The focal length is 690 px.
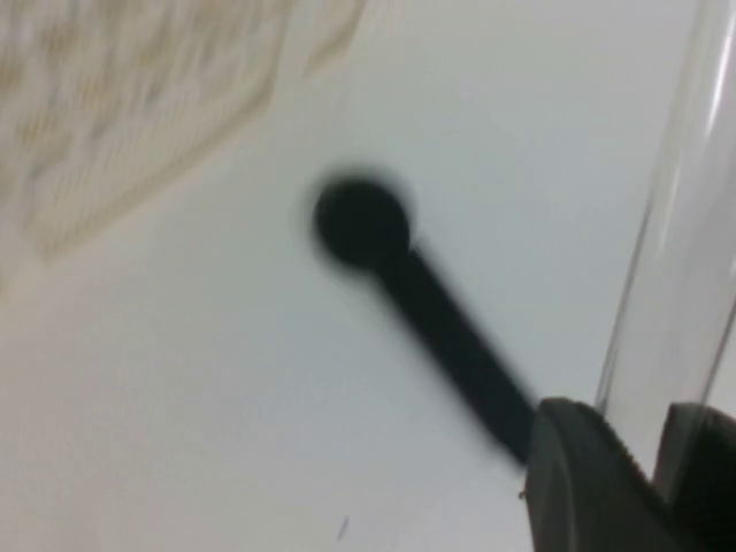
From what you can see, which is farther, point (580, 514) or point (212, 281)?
point (212, 281)

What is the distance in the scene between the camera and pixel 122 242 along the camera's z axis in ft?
0.845

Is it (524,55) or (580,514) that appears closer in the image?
(580,514)

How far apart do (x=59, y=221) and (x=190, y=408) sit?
81 mm

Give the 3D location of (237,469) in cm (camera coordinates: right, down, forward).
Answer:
(-4.3, 6.5, 24.6)

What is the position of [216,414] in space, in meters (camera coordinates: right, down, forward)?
(-0.051, 0.046, 0.249)

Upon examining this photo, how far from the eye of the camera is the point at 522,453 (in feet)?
0.853

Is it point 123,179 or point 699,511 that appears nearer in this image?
point 699,511

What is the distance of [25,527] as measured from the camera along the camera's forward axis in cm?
23.0

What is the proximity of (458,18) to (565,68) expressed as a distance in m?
0.051

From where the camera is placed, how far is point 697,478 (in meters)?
0.104

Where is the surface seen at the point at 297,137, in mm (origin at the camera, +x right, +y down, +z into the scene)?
(-25, -59, 277)

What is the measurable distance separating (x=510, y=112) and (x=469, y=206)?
46 millimetres

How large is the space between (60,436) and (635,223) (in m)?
0.236

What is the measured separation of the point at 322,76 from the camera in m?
0.282

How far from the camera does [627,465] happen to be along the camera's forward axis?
90mm

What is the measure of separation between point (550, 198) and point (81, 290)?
0.186 meters

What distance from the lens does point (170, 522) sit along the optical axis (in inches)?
9.37

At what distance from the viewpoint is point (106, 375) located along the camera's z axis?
246mm

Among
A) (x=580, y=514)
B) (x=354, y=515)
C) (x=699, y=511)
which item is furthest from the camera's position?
(x=354, y=515)

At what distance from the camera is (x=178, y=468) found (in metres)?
0.243

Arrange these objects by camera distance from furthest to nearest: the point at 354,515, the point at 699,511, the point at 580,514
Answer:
the point at 354,515, the point at 699,511, the point at 580,514

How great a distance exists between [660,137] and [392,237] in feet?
0.426
